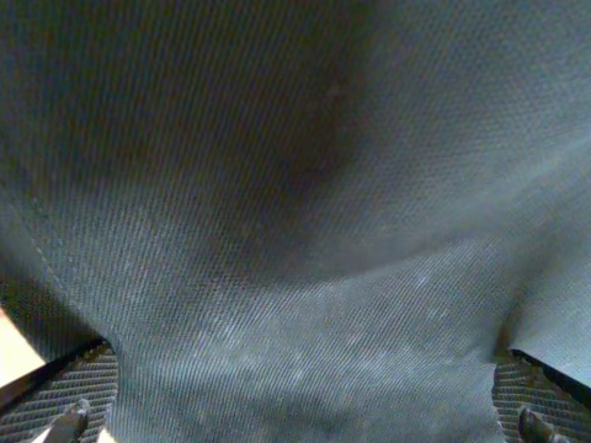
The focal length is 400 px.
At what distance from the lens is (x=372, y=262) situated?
0.09 m

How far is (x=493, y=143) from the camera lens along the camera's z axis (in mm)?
69

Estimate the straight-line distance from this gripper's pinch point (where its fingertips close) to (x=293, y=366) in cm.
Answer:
1.1

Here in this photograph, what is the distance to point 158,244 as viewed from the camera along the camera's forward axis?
8.2 cm

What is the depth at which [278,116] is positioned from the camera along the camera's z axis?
6.6 cm

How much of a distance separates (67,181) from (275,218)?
0.04m

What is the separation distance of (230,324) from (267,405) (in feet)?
0.12

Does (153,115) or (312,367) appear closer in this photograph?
(153,115)

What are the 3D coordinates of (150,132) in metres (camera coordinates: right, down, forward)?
(-0.024, -0.015, 0.068)

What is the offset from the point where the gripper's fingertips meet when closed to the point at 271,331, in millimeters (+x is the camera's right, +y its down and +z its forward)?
(-8, -7, 2)

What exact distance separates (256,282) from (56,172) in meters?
0.04

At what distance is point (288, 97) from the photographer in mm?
65

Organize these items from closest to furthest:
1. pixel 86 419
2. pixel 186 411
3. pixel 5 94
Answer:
pixel 5 94 < pixel 86 419 < pixel 186 411

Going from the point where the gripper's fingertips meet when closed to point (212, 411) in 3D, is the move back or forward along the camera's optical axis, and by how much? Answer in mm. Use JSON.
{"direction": "forward", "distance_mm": 22}

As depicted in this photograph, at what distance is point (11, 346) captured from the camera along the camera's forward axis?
100 millimetres

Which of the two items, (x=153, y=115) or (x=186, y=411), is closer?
(x=153, y=115)

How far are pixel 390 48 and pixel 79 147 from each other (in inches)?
2.13

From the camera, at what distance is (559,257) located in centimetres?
8.4

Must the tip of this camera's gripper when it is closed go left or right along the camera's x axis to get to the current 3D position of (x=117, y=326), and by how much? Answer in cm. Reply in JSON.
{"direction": "left", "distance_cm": 4.4}

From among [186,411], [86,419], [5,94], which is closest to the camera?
[5,94]

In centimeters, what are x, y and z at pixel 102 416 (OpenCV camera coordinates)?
(-4.4, 4.4, 9.1)

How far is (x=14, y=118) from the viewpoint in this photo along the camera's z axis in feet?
0.22

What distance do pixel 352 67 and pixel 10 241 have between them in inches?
2.93

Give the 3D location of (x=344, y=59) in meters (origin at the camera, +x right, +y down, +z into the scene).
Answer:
(0.008, -0.025, 0.061)

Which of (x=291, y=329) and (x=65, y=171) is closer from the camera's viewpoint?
(x=65, y=171)

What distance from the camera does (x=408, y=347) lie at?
0.331 ft

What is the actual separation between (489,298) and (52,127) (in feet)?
0.31
